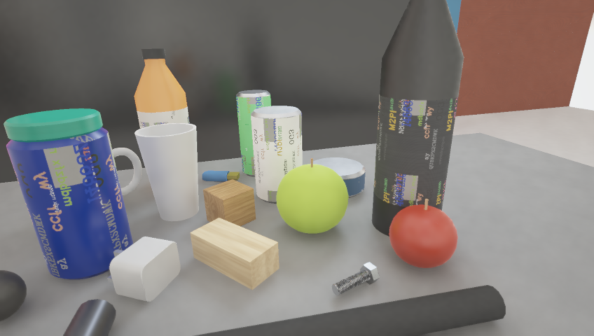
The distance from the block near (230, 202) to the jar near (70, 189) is 15.1 centimetres.
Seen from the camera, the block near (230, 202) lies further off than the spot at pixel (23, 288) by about 10.7 centimetres.
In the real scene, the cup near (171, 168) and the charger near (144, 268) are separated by 14.0 centimetres, point to point.
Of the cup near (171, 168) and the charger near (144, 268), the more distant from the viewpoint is the cup.
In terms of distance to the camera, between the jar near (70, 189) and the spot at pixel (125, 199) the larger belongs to the spot at pixel (125, 199).
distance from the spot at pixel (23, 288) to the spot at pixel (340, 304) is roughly 25.6 centimetres
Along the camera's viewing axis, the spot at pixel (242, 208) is 38.8 centimetres out.
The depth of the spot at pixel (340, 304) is 27.1 centimetres.
